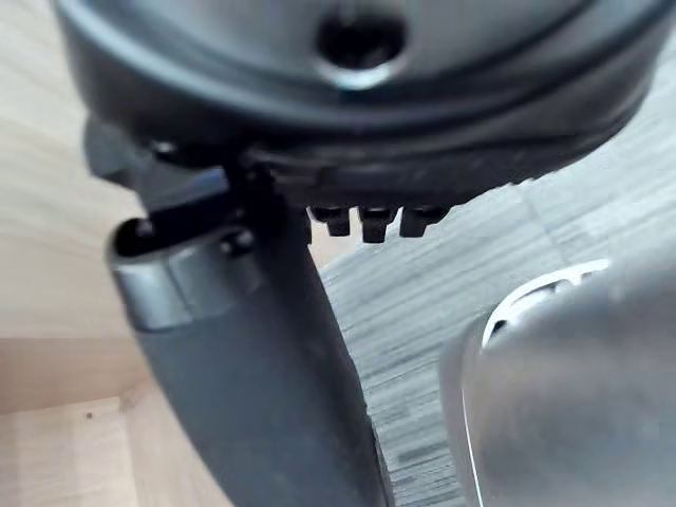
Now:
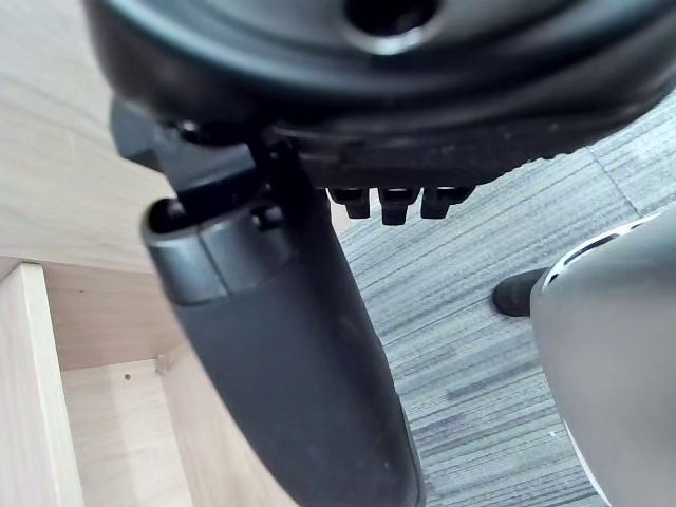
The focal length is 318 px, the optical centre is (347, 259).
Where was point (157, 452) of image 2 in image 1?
[113, 493]
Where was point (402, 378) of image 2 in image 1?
hidden
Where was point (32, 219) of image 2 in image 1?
out of view
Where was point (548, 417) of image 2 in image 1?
hidden
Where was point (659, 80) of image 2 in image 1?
on the gripper
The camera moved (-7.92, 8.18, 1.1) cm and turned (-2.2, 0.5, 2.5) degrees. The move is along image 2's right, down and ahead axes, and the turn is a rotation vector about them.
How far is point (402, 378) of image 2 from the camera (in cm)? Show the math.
Match in image 1: hidden, so can't triangulate
Depth ≈ 60.4 cm
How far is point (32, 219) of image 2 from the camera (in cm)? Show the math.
Match in image 1: out of view, so can't triangulate
Depth ≈ 25.5 cm
